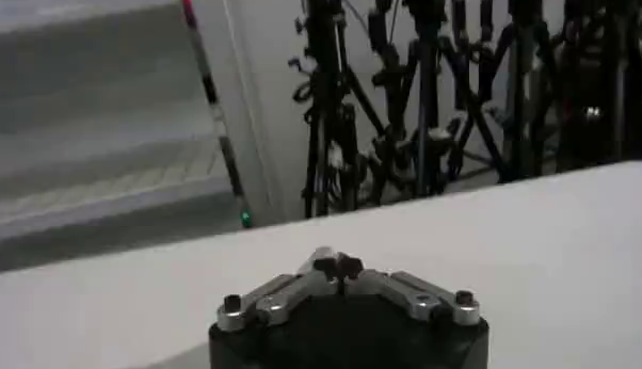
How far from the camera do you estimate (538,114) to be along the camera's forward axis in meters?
0.898

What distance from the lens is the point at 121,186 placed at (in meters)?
0.808

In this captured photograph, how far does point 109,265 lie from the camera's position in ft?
1.189

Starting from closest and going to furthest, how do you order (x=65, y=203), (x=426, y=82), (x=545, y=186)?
(x=545, y=186)
(x=65, y=203)
(x=426, y=82)

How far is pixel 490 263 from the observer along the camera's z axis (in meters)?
0.264

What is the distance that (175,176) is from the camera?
80.8 cm

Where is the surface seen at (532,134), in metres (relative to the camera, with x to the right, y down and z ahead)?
(0.537, -0.125, 0.881)

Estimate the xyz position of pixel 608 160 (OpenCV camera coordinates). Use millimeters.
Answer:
(771, -64, 921)

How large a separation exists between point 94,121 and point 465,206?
107.5cm

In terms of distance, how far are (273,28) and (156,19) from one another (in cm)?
35.1

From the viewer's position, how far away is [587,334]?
19.7 cm

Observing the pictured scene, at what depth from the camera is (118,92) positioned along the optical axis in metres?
1.016

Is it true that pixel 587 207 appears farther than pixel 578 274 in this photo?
Yes

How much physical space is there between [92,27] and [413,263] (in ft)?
3.523

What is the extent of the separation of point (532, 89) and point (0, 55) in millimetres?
1405

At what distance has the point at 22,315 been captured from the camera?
1.018 ft

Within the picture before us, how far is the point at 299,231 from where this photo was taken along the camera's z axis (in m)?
0.355

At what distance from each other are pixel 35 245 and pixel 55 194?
42.8 cm

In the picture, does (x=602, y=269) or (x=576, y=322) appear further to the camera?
(x=602, y=269)

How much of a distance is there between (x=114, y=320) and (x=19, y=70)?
40.54 inches

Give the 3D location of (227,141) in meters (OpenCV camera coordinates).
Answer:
(-0.161, -0.074, 0.617)

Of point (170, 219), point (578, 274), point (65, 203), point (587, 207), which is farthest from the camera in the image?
point (170, 219)

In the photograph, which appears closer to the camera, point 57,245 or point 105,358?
point 105,358
